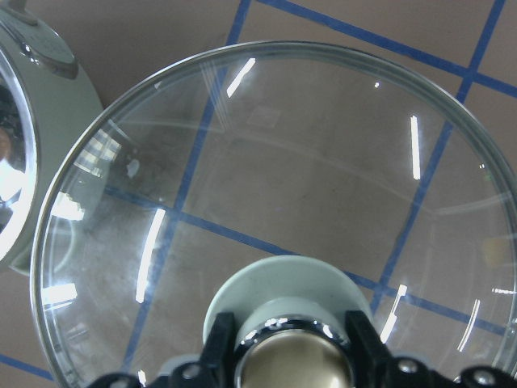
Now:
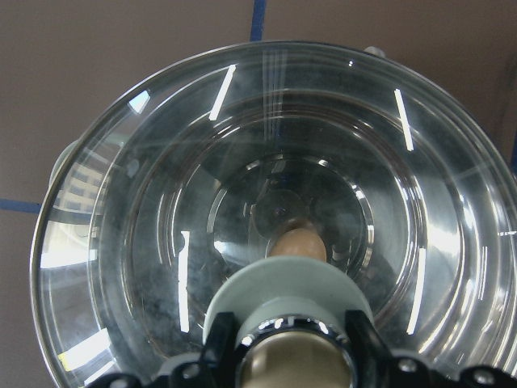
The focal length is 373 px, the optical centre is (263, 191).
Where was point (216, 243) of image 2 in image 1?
out of view
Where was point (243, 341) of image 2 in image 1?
moved
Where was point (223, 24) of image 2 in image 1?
out of view
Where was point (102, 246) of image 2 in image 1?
out of view
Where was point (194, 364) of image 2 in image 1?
on the gripper
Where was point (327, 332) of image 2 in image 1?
moved
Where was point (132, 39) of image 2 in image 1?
out of view
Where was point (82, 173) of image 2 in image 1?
out of view
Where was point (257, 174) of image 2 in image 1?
out of view
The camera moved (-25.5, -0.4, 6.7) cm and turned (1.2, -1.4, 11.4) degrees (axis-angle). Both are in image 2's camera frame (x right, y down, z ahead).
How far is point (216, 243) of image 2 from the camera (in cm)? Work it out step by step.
Same point in image 1: out of view, so can't triangulate
Depth ≈ 27.4 cm
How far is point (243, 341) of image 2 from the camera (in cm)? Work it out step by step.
Same point in image 1: it moved, so can't triangulate
Depth ≈ 12.4 cm
